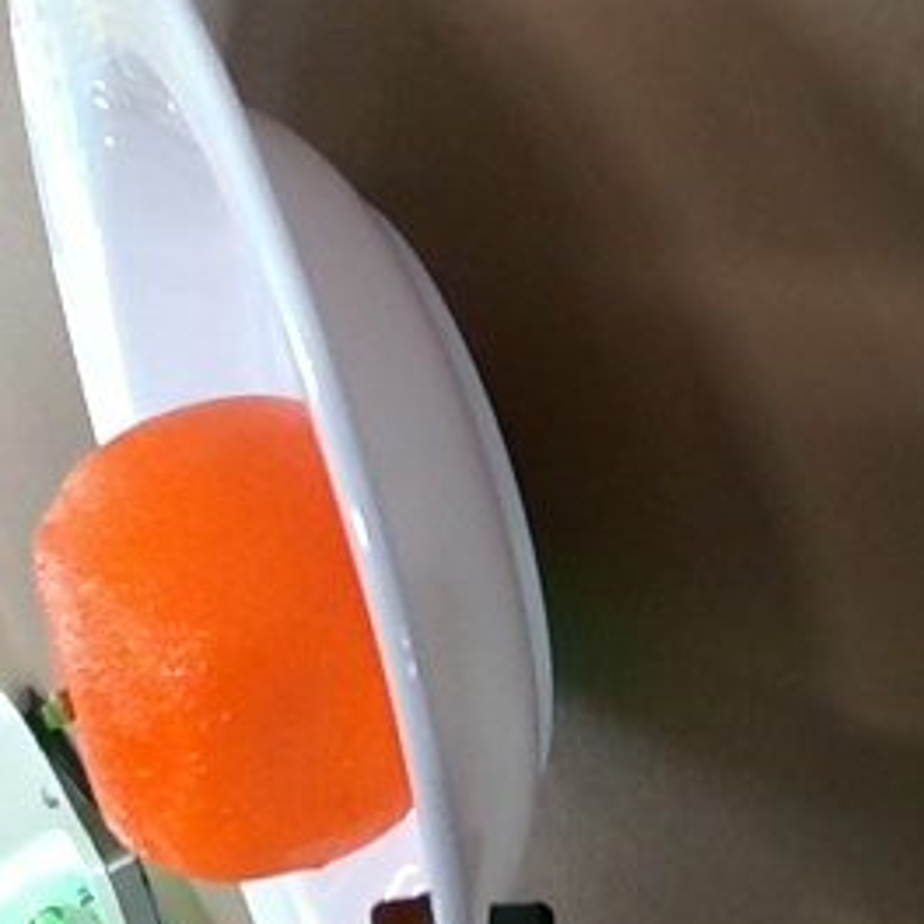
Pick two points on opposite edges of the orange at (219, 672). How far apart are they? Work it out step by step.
True span ≈ 6.6 cm
Edge pixels: (156, 419), (270, 874)
Span in the image = √((270 - 156)² + (874 - 419)²) = 469 px
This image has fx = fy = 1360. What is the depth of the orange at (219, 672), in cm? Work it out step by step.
Depth = focal length · true span / span in the image = 1360 · 6.6 / 469 = 19.1 cm
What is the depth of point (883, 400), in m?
0.148
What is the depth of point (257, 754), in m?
0.176
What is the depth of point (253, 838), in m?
0.182
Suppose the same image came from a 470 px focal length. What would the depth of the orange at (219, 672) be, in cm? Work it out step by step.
Depth = focal length · true span / span in the image = 470 · 6.6 / 469 = 6.6 cm
